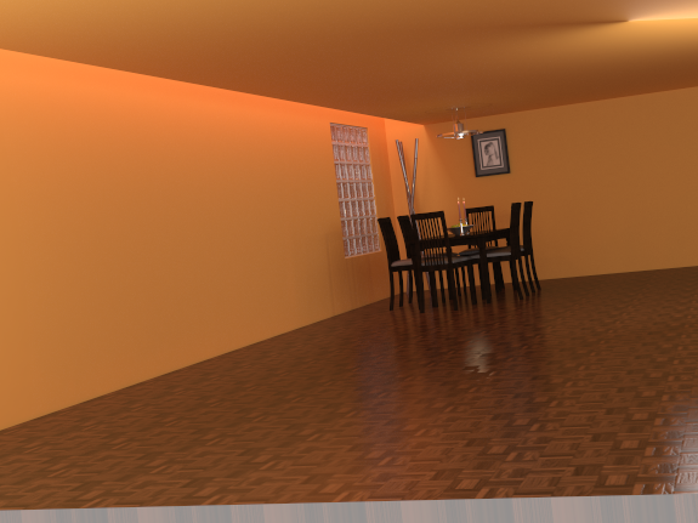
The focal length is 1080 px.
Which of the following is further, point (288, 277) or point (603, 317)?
point (288, 277)

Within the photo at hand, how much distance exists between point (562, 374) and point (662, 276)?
512 cm

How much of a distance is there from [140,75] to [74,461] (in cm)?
313

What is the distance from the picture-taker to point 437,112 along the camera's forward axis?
389 inches

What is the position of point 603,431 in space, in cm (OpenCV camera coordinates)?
(85, 56, 360)

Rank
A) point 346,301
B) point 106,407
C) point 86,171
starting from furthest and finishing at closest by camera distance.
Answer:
point 346,301 → point 86,171 → point 106,407

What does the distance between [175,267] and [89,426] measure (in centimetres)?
202

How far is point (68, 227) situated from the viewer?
579cm

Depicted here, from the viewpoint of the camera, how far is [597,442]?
346 cm

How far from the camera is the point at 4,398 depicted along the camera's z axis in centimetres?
518

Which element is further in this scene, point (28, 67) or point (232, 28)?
point (28, 67)

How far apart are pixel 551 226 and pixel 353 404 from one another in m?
6.48

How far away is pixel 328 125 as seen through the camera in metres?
9.69

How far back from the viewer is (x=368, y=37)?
17.8ft

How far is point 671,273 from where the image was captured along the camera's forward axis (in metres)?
9.76

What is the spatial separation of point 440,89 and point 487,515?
5.49 meters

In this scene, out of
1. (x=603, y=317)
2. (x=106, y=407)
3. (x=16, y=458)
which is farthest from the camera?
(x=603, y=317)

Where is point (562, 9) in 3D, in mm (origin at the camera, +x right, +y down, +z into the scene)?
(1052, -1243, 5229)

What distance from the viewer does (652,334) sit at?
585cm

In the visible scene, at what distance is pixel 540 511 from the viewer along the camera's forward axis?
290cm

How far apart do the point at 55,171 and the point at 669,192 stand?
6.60m

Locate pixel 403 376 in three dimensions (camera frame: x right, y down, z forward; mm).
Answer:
(270, 568, 5354)

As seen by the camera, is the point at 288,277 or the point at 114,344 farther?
the point at 288,277
